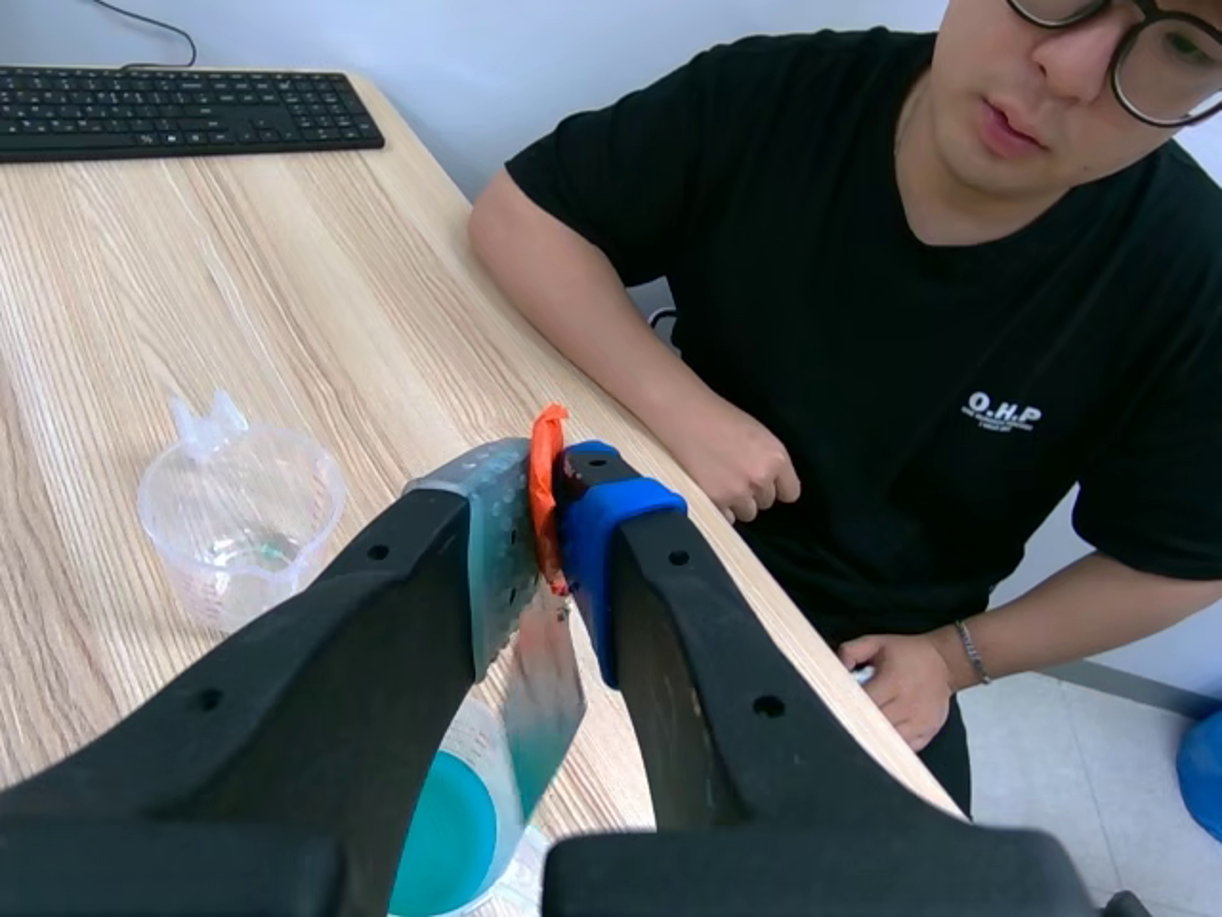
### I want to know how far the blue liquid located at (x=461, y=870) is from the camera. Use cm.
~34.9 centimeters

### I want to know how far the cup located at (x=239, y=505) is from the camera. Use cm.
~45.1 centimeters

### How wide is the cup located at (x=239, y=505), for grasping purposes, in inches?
~3.7 inches

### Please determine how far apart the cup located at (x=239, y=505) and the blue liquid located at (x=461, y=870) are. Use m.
~0.249 meters

